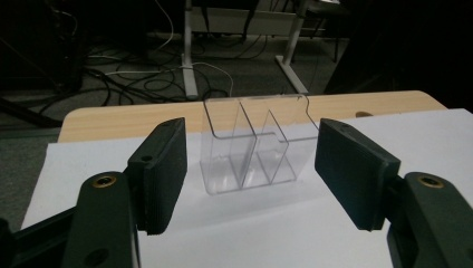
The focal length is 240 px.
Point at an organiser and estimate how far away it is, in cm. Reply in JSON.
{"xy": [254, 140], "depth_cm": 24.2}
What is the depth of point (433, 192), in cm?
6.4
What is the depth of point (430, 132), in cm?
45.9
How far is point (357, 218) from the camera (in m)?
0.08
